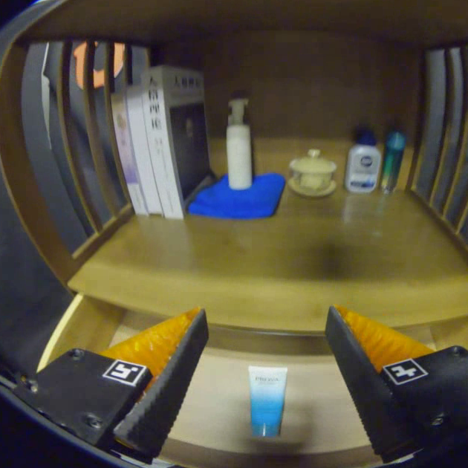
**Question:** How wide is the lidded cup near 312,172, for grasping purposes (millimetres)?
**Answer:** I'd put it at 77 millimetres.

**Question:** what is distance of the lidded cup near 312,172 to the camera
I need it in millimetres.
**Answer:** It's about 388 millimetres away.

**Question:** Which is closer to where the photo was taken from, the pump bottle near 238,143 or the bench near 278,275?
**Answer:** The bench is the nearer one.

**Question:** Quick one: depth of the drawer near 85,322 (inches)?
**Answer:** Close to 8.3 inches.

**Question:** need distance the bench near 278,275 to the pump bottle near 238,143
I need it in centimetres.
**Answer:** That's roughly 27.6 centimetres.

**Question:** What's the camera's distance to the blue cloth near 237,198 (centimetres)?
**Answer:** Its depth is about 38.7 centimetres.

